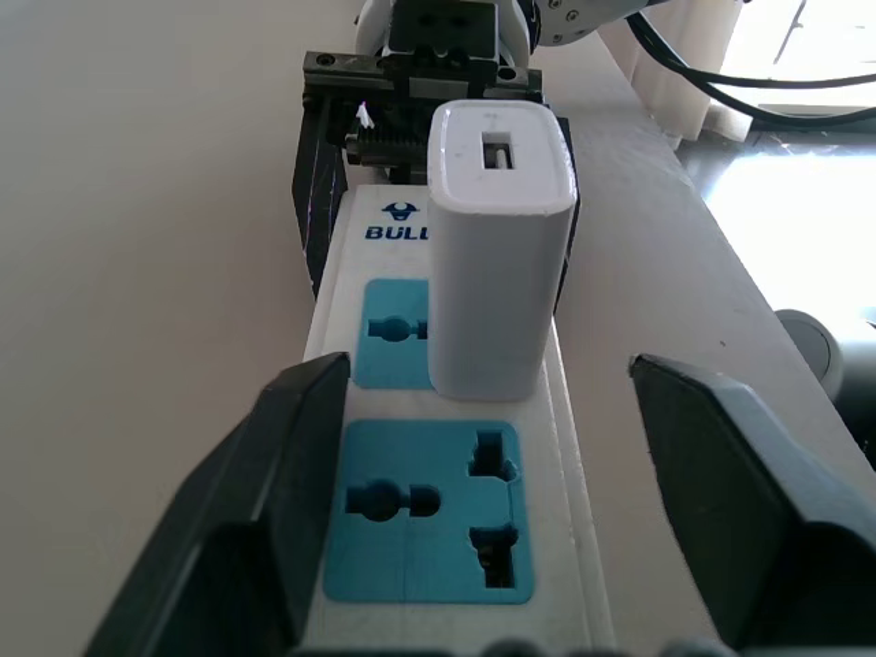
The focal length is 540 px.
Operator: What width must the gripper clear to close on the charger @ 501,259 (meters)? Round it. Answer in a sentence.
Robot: Side to side, the width of the charger @ 501,259 is about 0.02 m.
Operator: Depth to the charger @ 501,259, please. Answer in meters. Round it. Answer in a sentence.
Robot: The camera sees the charger @ 501,259 at a depth of 0.08 m.
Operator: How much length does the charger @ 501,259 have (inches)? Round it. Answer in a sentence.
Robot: From one end to the other, the charger @ 501,259 is roughly 2 in.
